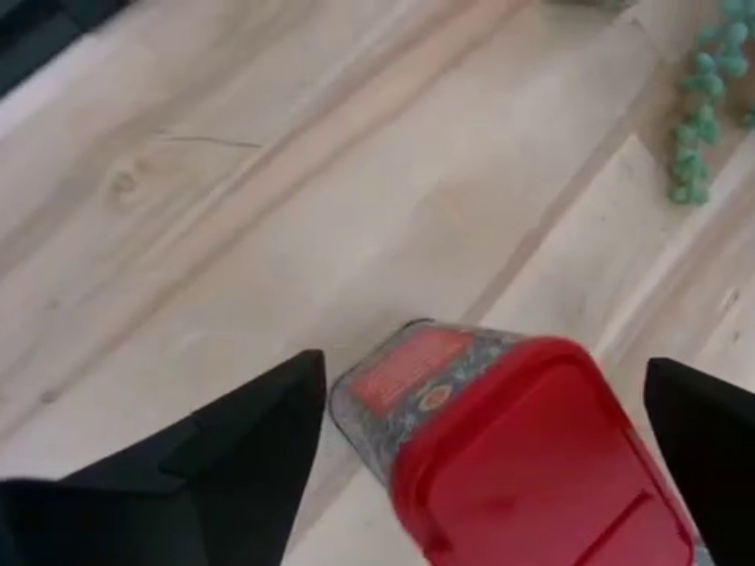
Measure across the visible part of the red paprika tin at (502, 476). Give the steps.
Actual span: about 4.5 cm
Edges: (412, 536), (616, 402)
Span in the image = sqrt((616 - 412)^2 + (536 - 402)^2) = 244 px
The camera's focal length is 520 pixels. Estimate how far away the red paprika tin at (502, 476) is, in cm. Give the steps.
Distance from the camera = focal length * actual span / span in the image = 520 * 4.5 / 244 = 9.6 cm
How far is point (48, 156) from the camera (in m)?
0.13
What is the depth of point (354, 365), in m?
0.16
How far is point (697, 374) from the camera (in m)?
0.10
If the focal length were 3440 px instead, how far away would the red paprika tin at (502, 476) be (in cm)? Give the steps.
Distance from the camera = focal length * actual span / span in the image = 3440 * 4.5 / 244 = 63.4 cm
